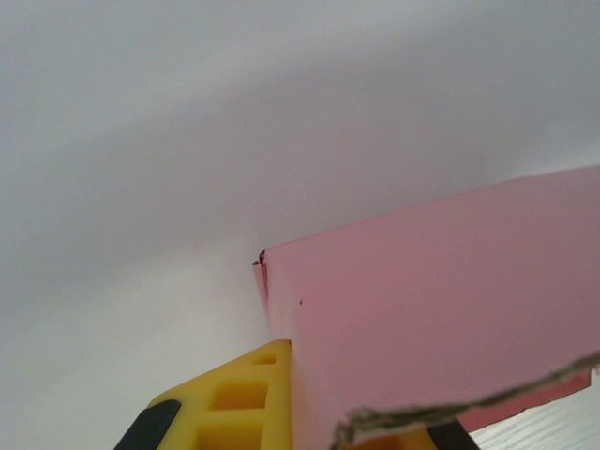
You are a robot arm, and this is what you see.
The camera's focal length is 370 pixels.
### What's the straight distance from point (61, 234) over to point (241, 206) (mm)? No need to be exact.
approximately 120 mm

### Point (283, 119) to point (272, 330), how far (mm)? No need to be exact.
approximately 140 mm

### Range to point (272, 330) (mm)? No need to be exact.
approximately 227 mm

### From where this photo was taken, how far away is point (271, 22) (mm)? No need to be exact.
approximately 266 mm

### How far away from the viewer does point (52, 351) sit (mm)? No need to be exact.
approximately 229 mm

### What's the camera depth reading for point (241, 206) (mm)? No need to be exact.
approximately 244 mm

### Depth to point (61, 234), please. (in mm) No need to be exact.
approximately 241 mm

